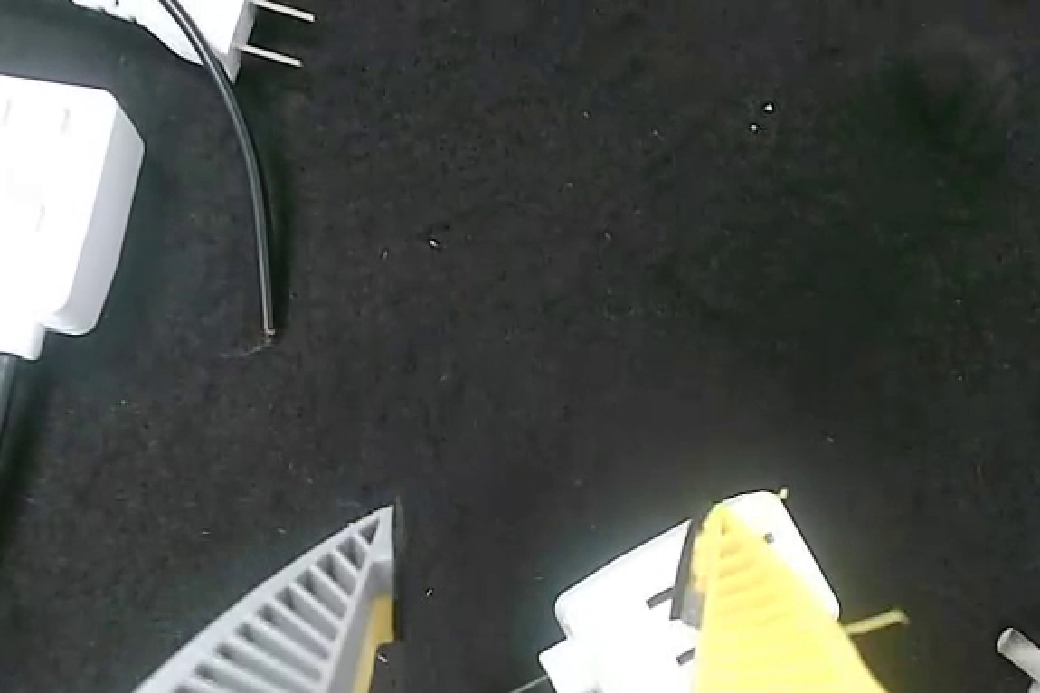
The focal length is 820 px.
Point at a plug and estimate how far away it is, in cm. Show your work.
Location: (38, 189)
Edges: (2, 352), (61, 85)
Span in the image = sqrt((61 - 2)^2 + (352 - 85)^2) = 273 px
True span ≈ 5.5 cm
Distance = focal length * true span / span in the image = 820 * 5.5 / 273 = 16.5 cm
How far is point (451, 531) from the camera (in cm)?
17.3
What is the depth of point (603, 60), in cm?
20.2
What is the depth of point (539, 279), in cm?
18.8
